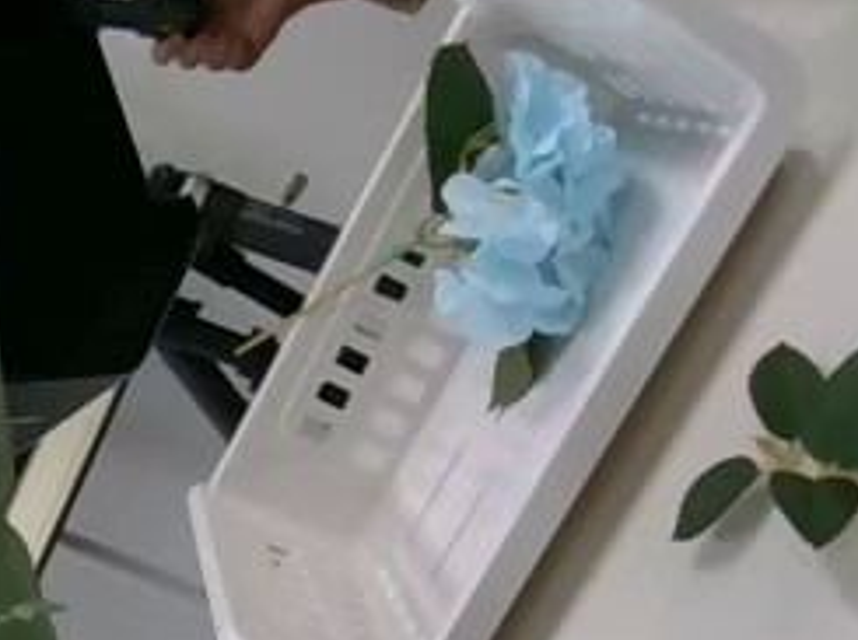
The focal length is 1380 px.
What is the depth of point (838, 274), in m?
0.549
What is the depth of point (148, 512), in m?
2.487
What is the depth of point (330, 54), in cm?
228.8
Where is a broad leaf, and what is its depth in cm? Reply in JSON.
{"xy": [723, 491], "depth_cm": 53.4}
